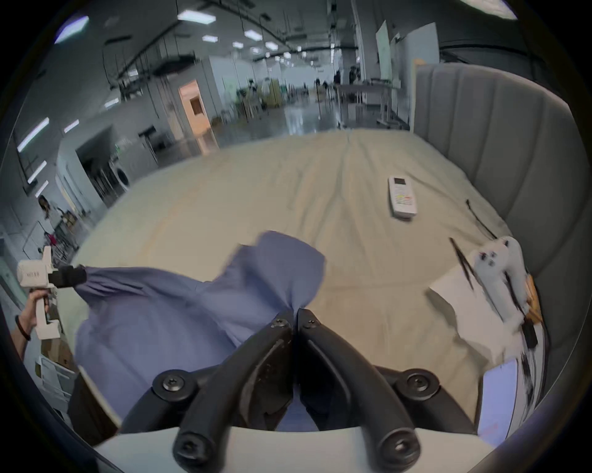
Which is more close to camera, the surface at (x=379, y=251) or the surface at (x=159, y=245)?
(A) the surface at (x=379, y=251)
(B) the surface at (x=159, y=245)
(A)

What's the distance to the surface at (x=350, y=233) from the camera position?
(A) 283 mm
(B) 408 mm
(A)

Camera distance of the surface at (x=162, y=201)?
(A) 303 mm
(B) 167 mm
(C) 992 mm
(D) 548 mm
(D)

